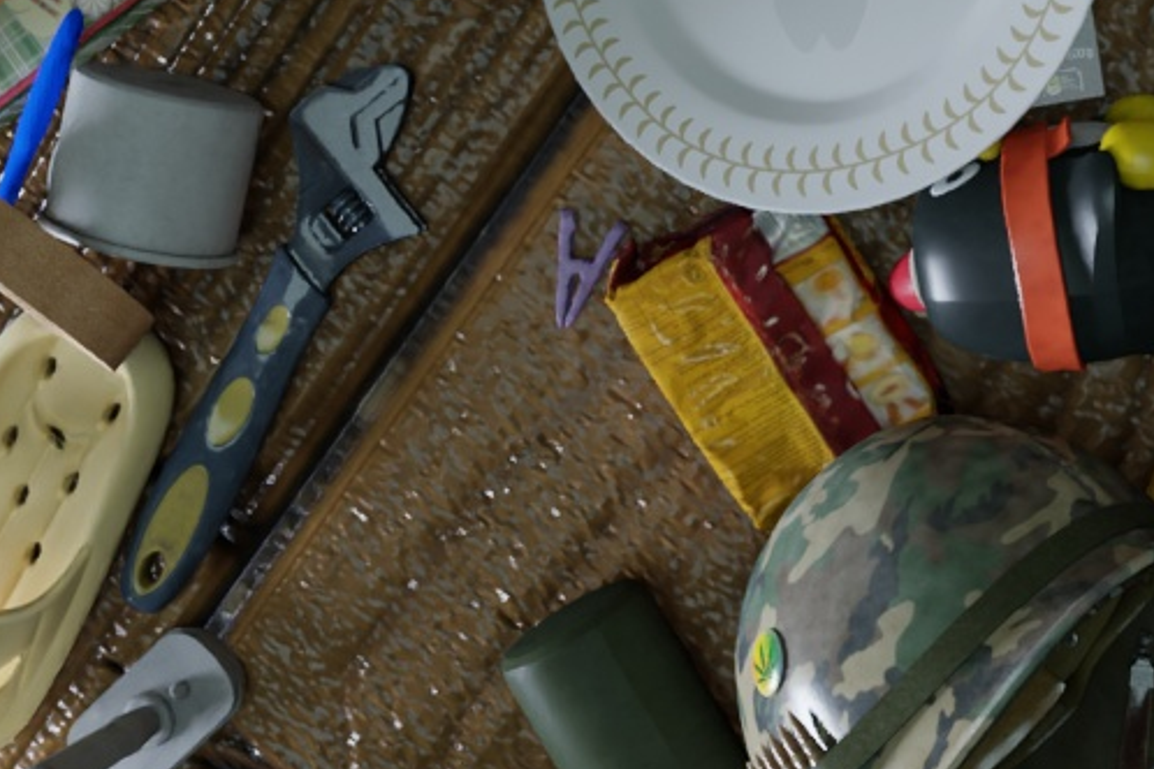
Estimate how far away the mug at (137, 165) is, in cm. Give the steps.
Opposite edges: (52, 145), (248, 187)
True size ≈ 8.4 cm
Size in the image = sqrt((248 - 52)^2 + (187 - 145)^2) = 200 px
Focal length ≈ 2130 px
Depth = focal length * true size / size in the image = 2130 * 8.4 / 200 = 89.5 cm
